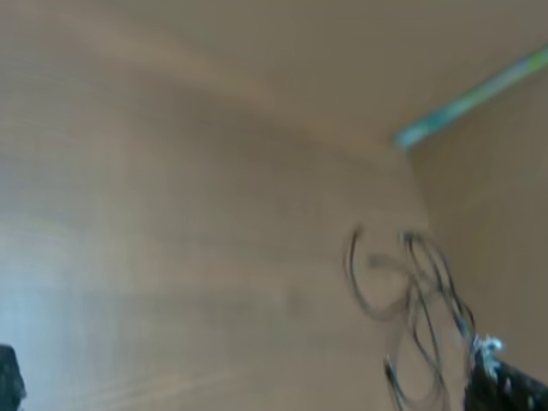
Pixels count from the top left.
In the comparison between point (x=97, y=265) and point (x=382, y=113), the closer to the camera is point (x=97, y=265).
Measured from the camera, the closer of point (x=42, y=197) and point (x=238, y=369) is point (x=42, y=197).
Of point (x=83, y=273) and point (x=193, y=151), the camera is farther from point (x=193, y=151).
